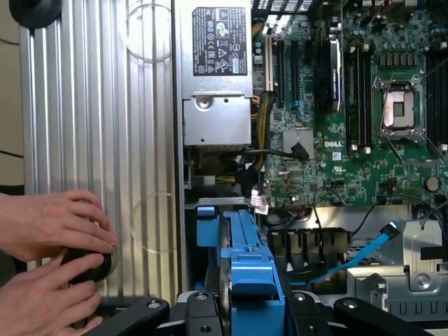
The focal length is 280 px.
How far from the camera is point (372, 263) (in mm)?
342

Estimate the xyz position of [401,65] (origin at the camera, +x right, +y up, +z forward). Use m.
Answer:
(0.266, 0.159, 0.409)

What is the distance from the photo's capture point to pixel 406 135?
407 mm

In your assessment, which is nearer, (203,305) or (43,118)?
(203,305)

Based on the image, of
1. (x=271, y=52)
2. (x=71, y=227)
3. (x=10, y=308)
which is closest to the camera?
(x=10, y=308)

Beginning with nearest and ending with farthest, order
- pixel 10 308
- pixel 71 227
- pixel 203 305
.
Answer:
pixel 203 305
pixel 10 308
pixel 71 227

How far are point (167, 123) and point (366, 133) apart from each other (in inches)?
11.74

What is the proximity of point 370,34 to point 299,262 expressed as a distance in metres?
0.349

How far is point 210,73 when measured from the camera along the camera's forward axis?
0.841 feet

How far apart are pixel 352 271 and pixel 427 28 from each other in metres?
0.379

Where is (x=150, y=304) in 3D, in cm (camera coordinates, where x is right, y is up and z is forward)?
(-2.8, -5.1, 10.5)

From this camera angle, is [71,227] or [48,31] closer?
[71,227]

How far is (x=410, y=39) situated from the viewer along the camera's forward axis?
16.17 inches

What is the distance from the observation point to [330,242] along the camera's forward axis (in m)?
0.337

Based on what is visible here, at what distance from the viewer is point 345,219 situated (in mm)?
426

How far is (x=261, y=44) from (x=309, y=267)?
1.009 feet

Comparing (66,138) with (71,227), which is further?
(66,138)

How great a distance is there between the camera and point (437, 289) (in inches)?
13.21

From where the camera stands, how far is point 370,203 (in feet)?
1.362

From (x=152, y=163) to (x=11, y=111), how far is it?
1.187 metres

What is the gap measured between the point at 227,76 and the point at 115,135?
9.45 inches

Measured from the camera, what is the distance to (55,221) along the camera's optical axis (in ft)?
1.129

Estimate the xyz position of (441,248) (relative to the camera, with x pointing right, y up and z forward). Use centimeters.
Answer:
(25.9, -9.2, 32.4)
